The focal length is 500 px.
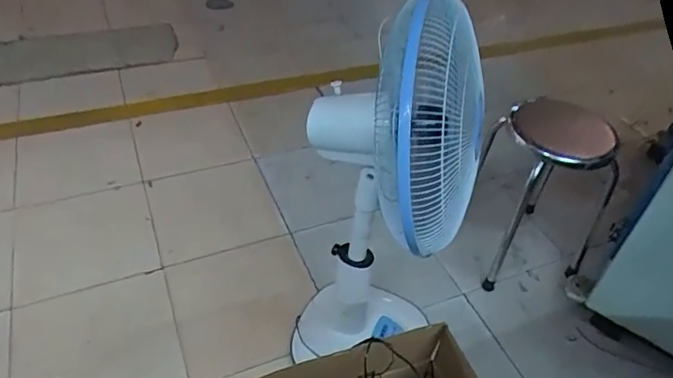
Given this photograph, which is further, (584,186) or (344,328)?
(584,186)

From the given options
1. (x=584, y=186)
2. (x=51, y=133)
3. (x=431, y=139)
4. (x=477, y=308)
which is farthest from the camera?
(x=51, y=133)

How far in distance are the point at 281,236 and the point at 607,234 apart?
3.540ft

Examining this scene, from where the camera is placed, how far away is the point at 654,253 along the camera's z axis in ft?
3.861

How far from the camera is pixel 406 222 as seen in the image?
2.350 ft

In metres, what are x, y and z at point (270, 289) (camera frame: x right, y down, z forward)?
(-0.203, 0.307, 1.544)

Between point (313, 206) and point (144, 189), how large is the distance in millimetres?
582

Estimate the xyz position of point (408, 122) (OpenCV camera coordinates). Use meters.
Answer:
(0.096, -0.089, 0.674)

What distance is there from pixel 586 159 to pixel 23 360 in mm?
1487

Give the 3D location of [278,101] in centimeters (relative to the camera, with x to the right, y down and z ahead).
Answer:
(-26.4, -39.5, 227.9)

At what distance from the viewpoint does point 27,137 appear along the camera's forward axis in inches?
74.86

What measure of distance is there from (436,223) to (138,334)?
94.5 cm

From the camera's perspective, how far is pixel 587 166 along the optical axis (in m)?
1.239

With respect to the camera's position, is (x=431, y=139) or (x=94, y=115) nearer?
(x=431, y=139)

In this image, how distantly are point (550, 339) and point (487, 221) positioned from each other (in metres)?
0.383

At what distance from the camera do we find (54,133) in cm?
195.8

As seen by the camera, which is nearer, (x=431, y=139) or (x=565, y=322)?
(x=431, y=139)

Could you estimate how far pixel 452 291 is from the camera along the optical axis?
1.522m

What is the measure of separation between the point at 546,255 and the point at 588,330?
0.247 m

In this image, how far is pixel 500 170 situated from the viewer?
1.825 m

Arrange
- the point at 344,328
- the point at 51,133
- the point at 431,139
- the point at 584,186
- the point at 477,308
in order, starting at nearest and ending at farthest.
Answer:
the point at 431,139
the point at 344,328
the point at 477,308
the point at 584,186
the point at 51,133

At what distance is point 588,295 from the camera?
1369 millimetres

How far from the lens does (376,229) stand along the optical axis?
4.735 ft
